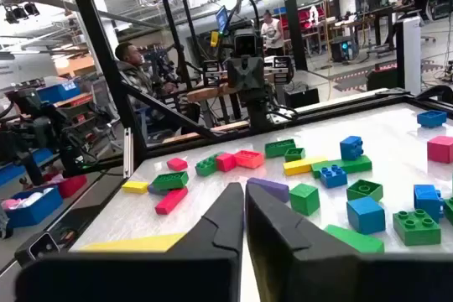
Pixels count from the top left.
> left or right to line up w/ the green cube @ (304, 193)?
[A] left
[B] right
B
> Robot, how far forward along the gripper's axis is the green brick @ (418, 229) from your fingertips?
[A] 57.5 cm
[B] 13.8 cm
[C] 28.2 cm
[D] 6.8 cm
B
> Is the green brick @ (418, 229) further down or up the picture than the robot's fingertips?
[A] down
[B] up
A
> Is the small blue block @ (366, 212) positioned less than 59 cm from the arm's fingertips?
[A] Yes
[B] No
A
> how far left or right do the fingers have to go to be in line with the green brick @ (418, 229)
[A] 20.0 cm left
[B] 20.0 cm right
B
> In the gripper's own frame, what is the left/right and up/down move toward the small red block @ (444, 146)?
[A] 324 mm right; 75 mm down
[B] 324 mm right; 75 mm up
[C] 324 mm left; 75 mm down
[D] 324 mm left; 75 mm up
A
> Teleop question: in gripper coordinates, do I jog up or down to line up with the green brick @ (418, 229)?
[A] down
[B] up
A
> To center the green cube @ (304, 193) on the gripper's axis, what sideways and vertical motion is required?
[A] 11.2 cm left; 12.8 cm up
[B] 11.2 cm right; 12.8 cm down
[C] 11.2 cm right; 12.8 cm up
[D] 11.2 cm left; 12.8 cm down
B
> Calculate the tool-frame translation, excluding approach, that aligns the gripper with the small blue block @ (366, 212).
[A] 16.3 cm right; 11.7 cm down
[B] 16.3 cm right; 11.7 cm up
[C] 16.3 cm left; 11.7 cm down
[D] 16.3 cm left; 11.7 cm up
A
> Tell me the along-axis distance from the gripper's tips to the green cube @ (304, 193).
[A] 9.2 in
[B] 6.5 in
A
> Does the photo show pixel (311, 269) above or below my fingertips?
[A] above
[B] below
B
